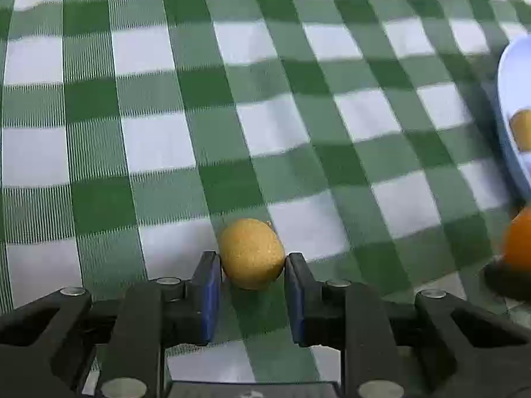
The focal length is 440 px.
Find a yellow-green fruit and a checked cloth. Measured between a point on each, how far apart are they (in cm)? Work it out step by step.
Yellow-green fruit: at (251, 254), depth ≈ 15.1 cm
Checked cloth: at (209, 30), depth ≈ 25.1 cm
Gap across the image ≈ 11.2 cm
Depth gap = 25.1 - 15.1 = 10.0 cm
Straight-line distance = sqrt(gap across the image^2 + depth gap^2) = sqrt(11.2^2 + 10.0^2) = 15.0 cm
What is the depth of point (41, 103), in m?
0.203
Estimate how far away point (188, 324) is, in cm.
9.7
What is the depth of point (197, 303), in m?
0.102
